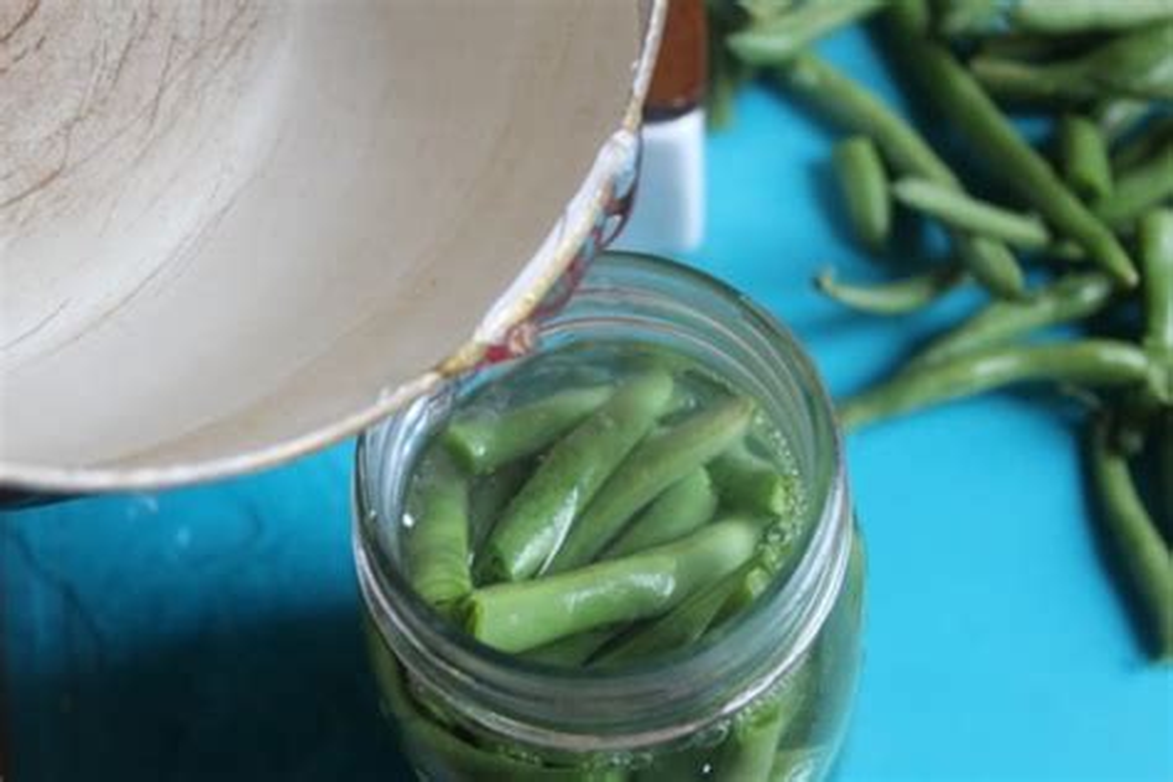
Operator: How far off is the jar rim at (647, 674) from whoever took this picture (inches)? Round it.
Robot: 20 in
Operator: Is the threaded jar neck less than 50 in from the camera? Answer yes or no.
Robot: yes
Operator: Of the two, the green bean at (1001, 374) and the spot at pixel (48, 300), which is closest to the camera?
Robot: the spot at pixel (48, 300)
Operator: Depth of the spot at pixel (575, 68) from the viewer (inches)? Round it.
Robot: 20 in
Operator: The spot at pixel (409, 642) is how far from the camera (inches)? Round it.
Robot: 20 in
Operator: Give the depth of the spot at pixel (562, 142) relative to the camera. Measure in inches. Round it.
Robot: 19 in
